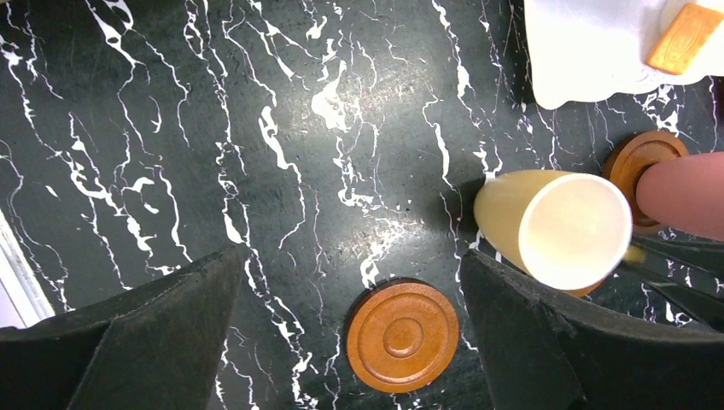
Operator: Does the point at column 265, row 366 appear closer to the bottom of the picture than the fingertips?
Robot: Yes
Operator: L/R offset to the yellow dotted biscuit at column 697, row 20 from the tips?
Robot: Right: 31.8 cm
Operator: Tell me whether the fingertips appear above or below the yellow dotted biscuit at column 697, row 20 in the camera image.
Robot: Below
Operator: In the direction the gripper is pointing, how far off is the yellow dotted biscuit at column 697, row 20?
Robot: 26.7 cm
